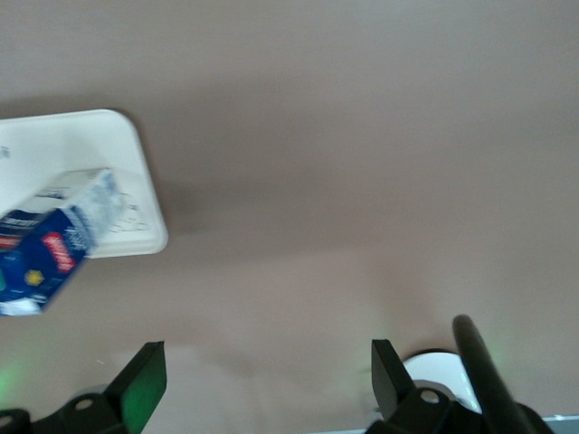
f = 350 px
Say the depth of the spot at pixel [350, 189]. 0.495 metres
Say the depth of the spot at pixel [119, 353]. 0.668 metres
Say the depth of the spot at pixel [336, 321]. 0.614 metres
Say the depth of the spot at pixel [219, 224]. 0.527 metres
Say the depth of the spot at pixel [58, 167]. 0.486 metres
Say the depth of the spot at pixel [267, 188]. 0.498 metres
Could you check if the spot at pixel [185, 33] is closer to the camera than 0.2 metres? Reply YES or NO. NO
what is distance between the spot at pixel [119, 353] and the spot at pixel [219, 224] 0.364 metres
